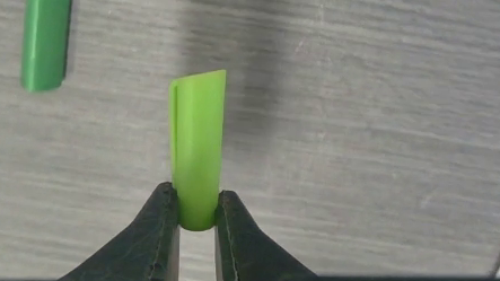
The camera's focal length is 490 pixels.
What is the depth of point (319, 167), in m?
0.17
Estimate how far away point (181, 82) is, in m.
0.12
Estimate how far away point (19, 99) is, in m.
0.16
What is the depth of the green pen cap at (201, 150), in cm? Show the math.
True size ≈ 1.3 cm
Endpoints: (170, 150), (221, 150)
Size in the image = 221 − 170 = 51 px
Depth = focal length × true size ÷ size in the image = 490 × 1.3 ÷ 51 = 12.5 cm
